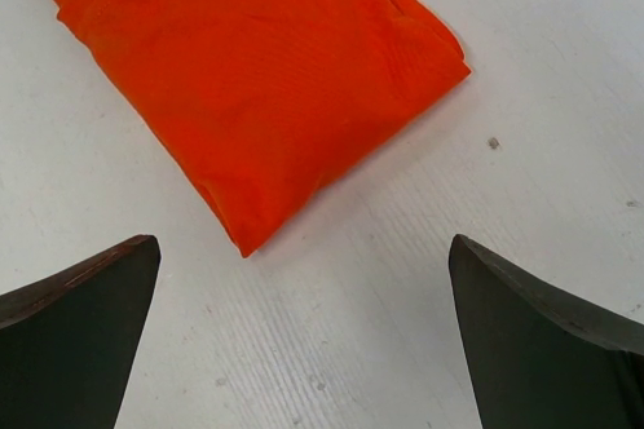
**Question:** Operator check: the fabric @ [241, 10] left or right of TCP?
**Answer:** left

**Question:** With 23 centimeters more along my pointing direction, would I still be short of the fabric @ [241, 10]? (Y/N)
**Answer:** N.

